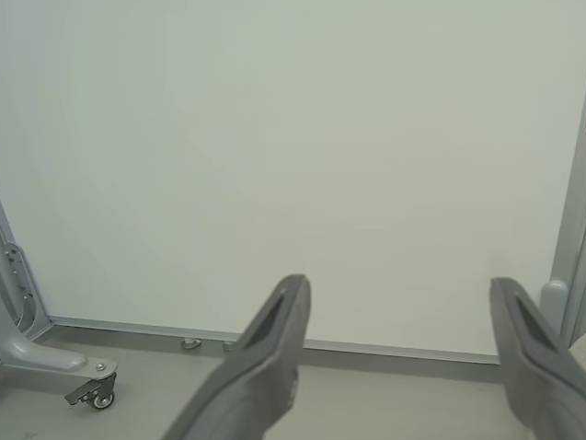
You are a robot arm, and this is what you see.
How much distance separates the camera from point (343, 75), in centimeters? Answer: 63.2 centimeters.
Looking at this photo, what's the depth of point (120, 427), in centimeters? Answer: 78.3 centimeters.
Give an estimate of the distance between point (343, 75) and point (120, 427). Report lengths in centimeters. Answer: 66.2 centimeters.
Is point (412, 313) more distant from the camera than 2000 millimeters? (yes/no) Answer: No.
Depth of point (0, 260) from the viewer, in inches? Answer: 35.8 inches.
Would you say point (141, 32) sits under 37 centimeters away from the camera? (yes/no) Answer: No.
